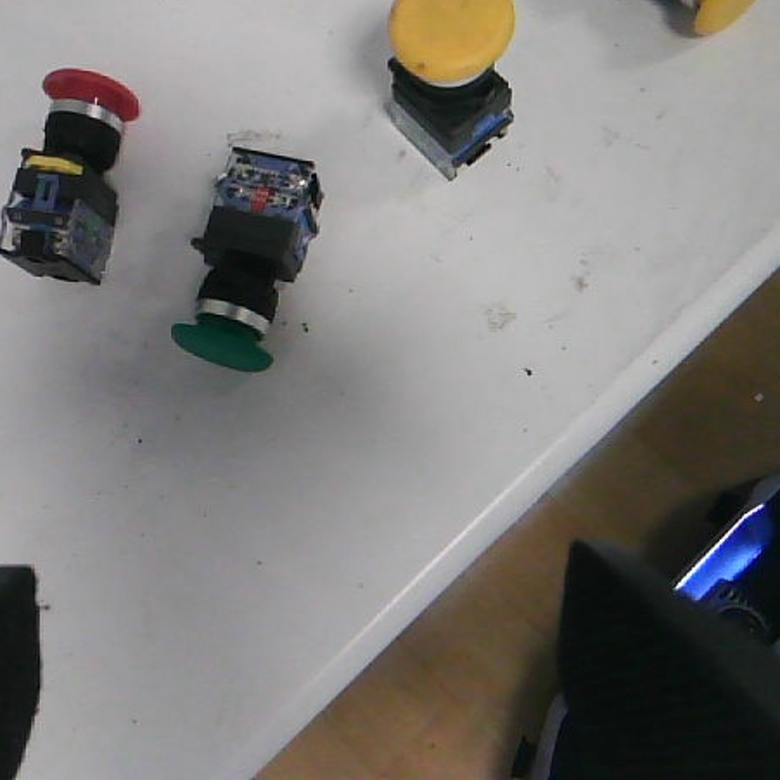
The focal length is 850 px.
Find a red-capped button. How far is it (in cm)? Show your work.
Location: (70, 83)
Edge pixels: (46, 77), (138, 104)
Span in pixels = sqrt((138 - 46)^2 + (104 - 77)^2) = 96 px
True span ≈ 3.2 cm
Depth = focal length * true span / span in pixels = 850 * 3.2 / 96 = 28.3 cm
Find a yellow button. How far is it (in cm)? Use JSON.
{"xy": [450, 26], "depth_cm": 23.9}
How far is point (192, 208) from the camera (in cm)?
31.1
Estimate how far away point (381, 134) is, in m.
0.307
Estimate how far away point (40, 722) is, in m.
0.283
